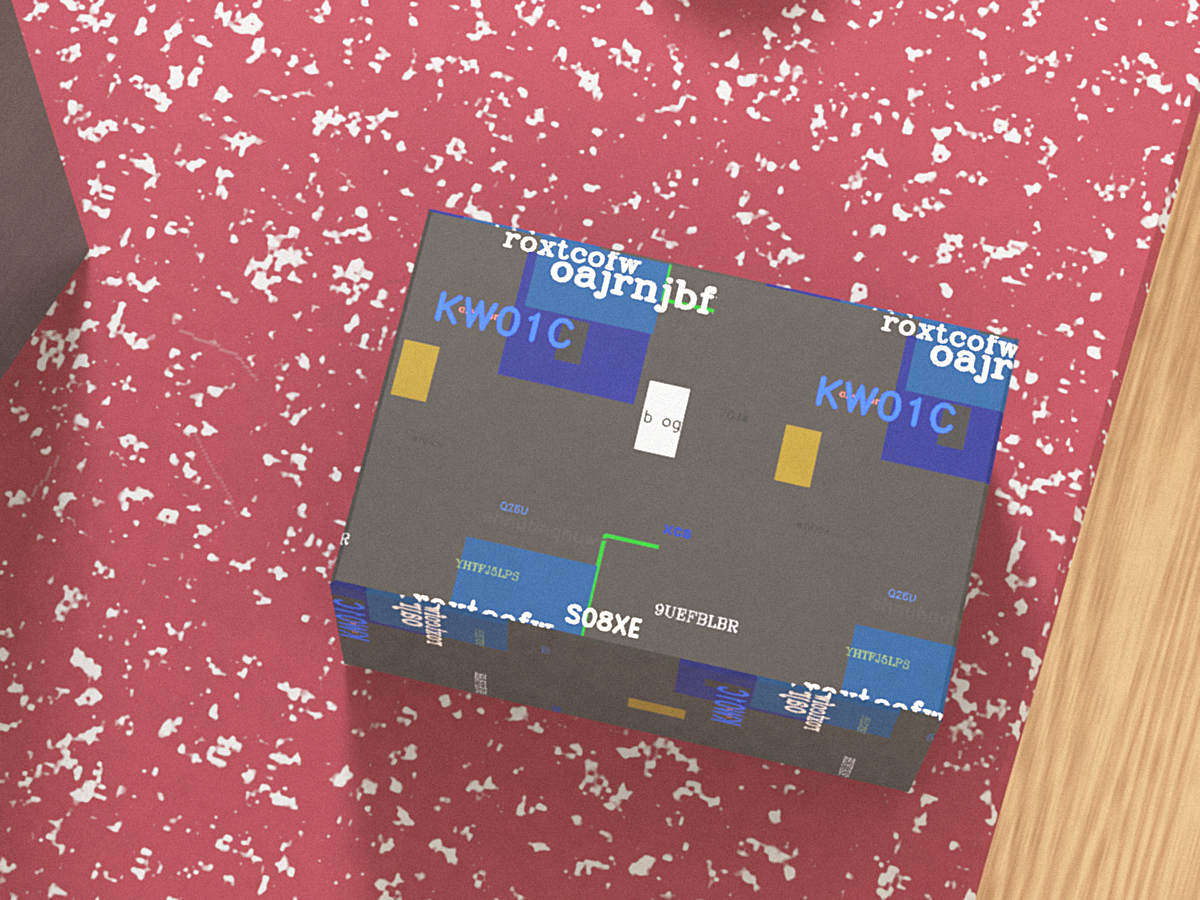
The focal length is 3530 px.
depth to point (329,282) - 25.8 in
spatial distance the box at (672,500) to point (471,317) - 1.8 in
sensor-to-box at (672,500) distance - 23.2 in
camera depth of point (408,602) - 22.9 in
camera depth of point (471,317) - 23.5 in
